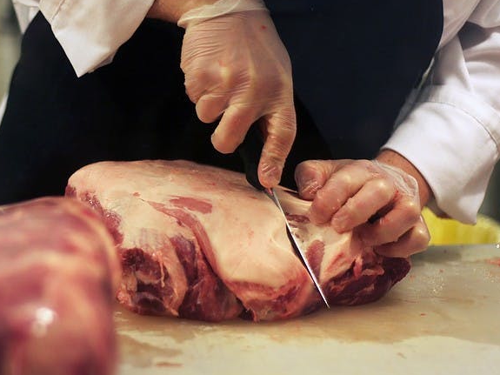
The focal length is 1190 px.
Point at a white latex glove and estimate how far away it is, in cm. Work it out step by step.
Position in the image: (240, 76)
Edge pixels: (217, 3), (273, 185)
Size in pixels = sqrt((273 - 217)**2 + (185 - 3)**2) = 190 px
True size ~ 16.8 cm
Depth = focal length * true size / size in pixels = 1190 * 16.8 / 190 = 105.2 cm
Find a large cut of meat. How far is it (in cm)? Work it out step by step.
Position in the image: (223, 244)
Edge pixels: (66, 192), (387, 289)
Size in pixels = sqrt((387 - 66)**2 + (289 - 192)**2) = 335 px
True size ~ 31.1 cm
Depth = focal length * true size / size in pixels = 1190 * 31.1 / 335 = 110.5 cm
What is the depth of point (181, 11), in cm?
105.8
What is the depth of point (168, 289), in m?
1.092
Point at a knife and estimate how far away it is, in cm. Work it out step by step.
Position in the image: (251, 178)
Edge pixels: (246, 135), (328, 307)
Size in pixels = sqrt((328 - 246)**2 + (307 - 135)**2) = 191 px
True size ~ 17.7 cm
Depth = focal length * true size / size in pixels = 1190 * 17.7 / 191 = 110.3 cm
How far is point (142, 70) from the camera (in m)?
1.100
